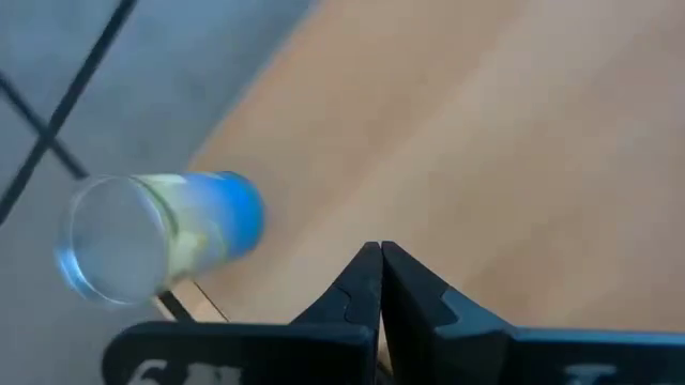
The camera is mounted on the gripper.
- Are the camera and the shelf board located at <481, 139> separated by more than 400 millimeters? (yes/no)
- no
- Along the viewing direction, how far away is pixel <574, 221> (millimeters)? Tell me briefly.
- About 201 millimeters.
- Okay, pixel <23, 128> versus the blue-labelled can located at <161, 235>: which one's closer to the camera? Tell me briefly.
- The blue-labelled can located at <161, 235> is closer to the camera.
